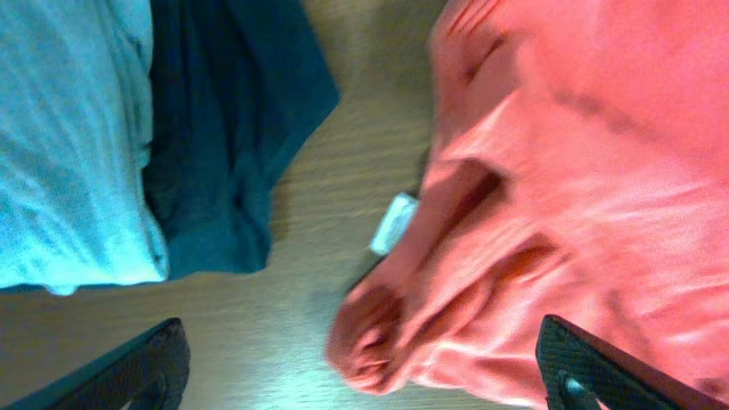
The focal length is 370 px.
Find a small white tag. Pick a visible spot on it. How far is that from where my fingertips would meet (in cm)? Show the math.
Where the fingertips would meet: pixel (363, 337), depth ≈ 9.5 cm
Small white tag: pixel (403, 205), depth ≈ 19.4 cm
Ahead = object depth − fingertip depth = 19.4 − 9.5 = 9.9 cm
Right of the fingertips ≈ 2.0 cm
Down from the fingertips ≈ -3.4 cm
Straight-line distance = √(ahead² + right² + down²) = √(9.9² + 2.0² + (-3.4)²) = 10.7 cm
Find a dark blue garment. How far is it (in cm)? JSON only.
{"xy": [246, 96], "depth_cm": 17.6}
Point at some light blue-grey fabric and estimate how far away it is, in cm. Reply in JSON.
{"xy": [82, 238], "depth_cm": 15.3}
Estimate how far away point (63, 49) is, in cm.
13.7
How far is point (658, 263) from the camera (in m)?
0.147
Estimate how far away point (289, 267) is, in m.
0.216
